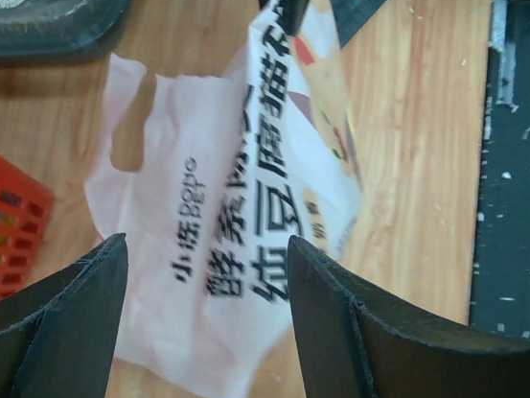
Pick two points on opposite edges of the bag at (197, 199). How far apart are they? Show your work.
Physical span ≈ 16.1 cm
Endpoints: (93, 217), (357, 173)
Apparent span = √((357 - 93)² + (217 - 173)²) = 268 px
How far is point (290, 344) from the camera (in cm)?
35.4
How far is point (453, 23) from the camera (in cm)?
38.4
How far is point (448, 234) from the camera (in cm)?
35.8
